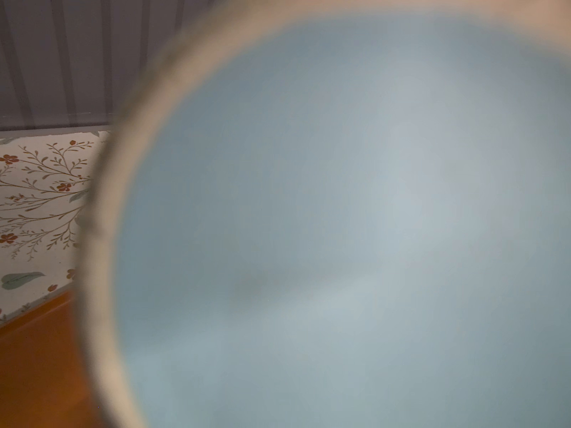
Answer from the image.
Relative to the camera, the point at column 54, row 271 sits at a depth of 0.280 meters.
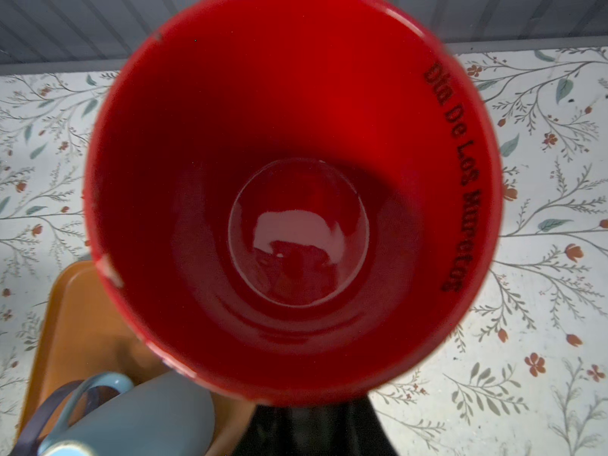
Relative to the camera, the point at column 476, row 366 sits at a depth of 0.225 meters.
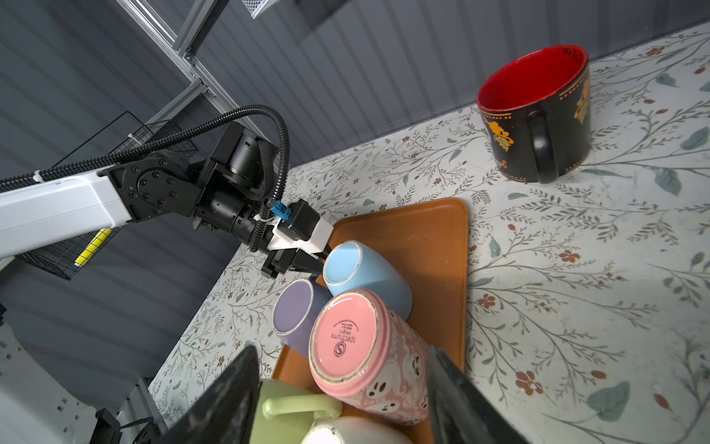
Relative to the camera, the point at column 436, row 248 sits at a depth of 0.349 meters.
